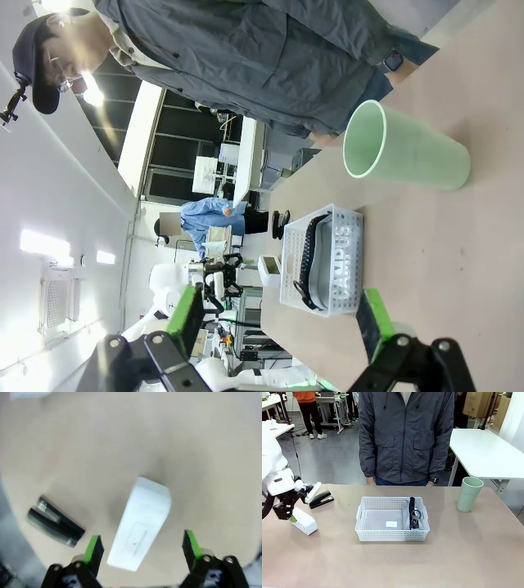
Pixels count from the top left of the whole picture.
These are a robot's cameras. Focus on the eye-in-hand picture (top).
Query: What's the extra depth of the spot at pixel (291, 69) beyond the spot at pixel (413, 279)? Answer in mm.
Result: 111 millimeters
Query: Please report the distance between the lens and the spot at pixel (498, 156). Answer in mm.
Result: 270 millimeters
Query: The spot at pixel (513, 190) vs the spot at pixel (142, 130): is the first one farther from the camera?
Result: no
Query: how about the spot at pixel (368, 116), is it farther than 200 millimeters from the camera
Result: yes
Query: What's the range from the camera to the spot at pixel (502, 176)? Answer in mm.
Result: 266 millimeters
